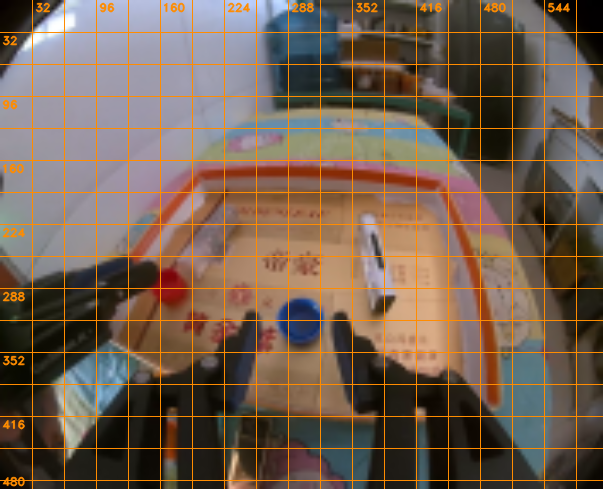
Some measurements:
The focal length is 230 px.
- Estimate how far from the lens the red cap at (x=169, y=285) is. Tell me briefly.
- Roughly 0.182 m.
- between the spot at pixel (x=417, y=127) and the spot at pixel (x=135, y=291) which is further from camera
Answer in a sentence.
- The spot at pixel (x=417, y=127) is further away.
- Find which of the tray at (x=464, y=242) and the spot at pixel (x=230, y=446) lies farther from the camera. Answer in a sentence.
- I think the tray at (x=464, y=242).
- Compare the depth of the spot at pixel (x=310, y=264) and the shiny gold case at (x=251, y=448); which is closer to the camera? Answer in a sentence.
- The shiny gold case at (x=251, y=448) is nearer the lens.
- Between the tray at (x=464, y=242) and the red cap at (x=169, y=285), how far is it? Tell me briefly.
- Estimated: 0.259 m.
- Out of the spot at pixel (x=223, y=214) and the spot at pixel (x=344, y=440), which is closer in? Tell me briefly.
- the spot at pixel (x=344, y=440)
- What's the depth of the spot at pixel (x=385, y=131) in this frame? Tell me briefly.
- Roughly 0.407 m from the viewpoint.
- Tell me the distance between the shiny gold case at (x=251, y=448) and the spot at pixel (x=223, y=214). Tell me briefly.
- Somewhere around 0.194 m.
